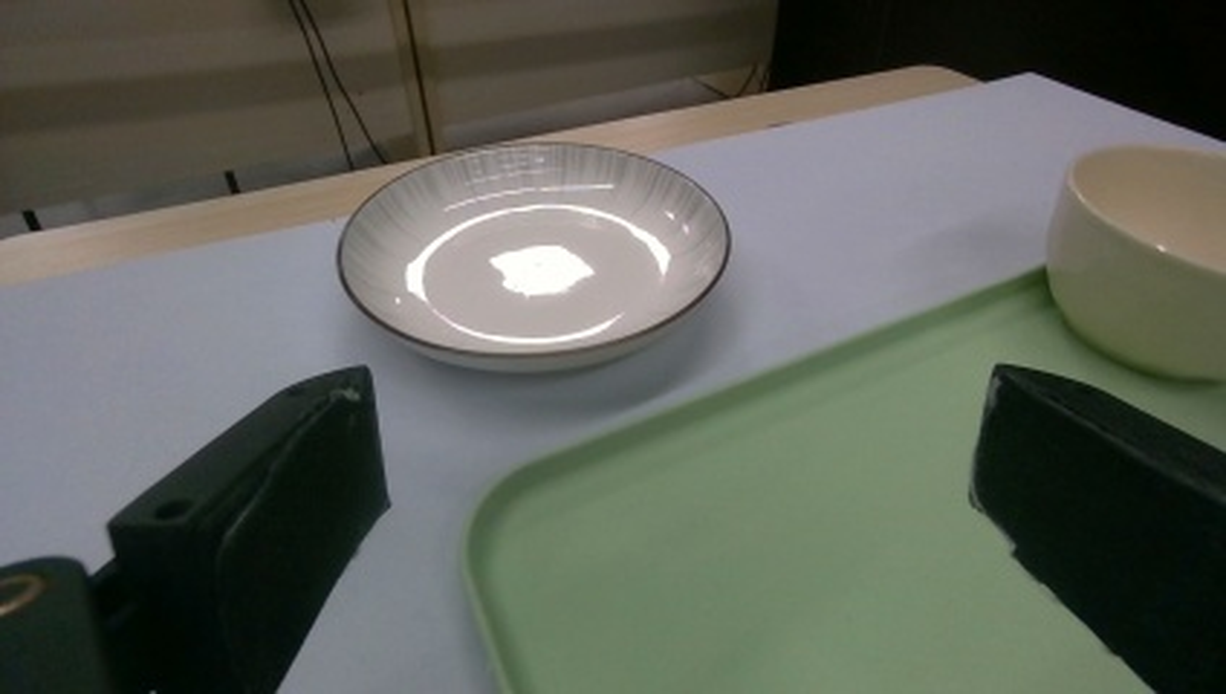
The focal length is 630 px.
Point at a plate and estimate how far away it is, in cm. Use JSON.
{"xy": [533, 253], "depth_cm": 32.6}
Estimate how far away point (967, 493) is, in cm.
22.6
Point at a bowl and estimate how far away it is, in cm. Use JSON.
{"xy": [1143, 261], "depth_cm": 24.1}
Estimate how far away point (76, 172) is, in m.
1.179
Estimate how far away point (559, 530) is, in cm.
21.1
